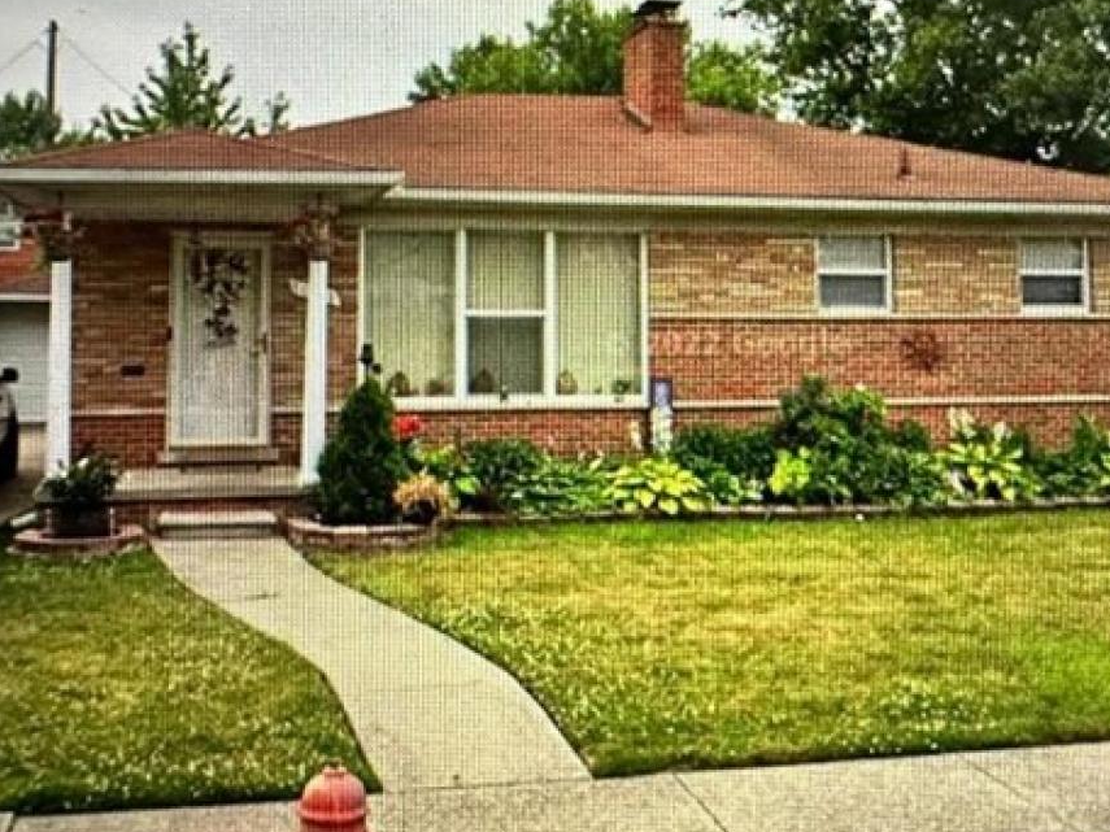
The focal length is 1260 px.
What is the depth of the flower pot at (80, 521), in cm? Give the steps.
Edge pixels: (47, 522), (112, 520)
Physical span ≈ 37.2 cm
Apparent span = √((112 − 47)² + (522 − 520)²) = 65 px
Depth = focal length × physical span ÷ apparent span = 1260 × 37.2 ÷ 65 = 721.1 cm
